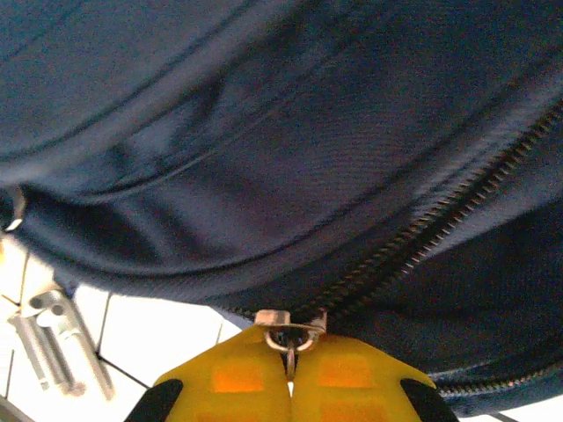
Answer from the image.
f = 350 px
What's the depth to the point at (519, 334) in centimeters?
12.2
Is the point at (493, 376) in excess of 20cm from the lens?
Nope
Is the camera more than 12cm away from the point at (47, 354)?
Yep
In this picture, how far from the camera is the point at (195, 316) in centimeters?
23.9
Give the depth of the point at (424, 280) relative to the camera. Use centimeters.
12.7
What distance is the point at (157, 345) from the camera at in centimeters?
25.5
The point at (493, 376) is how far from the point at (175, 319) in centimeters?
19.6
